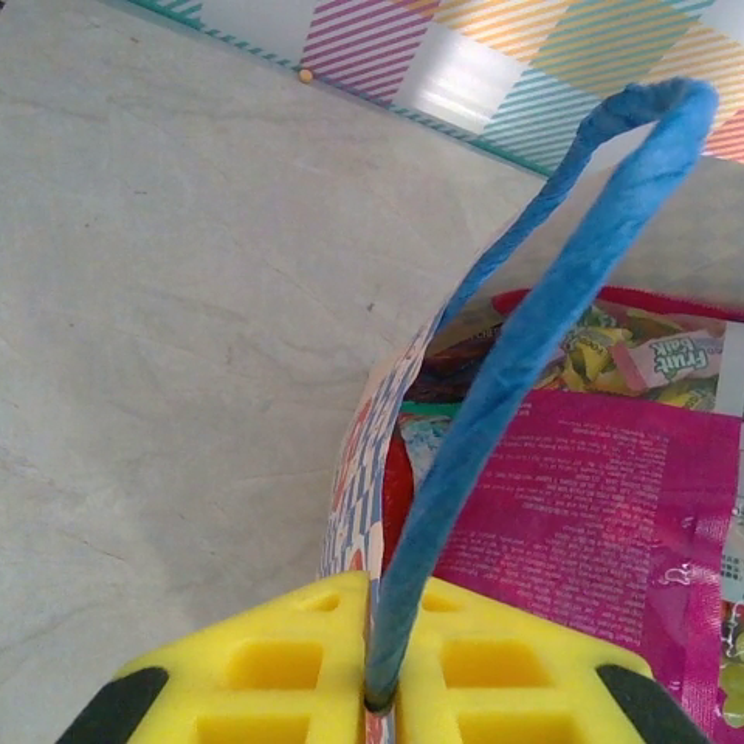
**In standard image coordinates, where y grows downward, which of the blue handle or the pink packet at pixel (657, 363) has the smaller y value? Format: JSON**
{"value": "the blue handle"}

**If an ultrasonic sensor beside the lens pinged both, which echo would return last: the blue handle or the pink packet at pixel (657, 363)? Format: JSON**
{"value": "the pink packet"}

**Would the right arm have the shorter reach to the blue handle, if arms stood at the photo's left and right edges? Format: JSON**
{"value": "yes"}

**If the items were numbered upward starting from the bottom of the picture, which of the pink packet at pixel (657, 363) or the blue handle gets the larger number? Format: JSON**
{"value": "the blue handle"}

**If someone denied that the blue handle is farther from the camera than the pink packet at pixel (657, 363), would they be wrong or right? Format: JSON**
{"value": "right"}

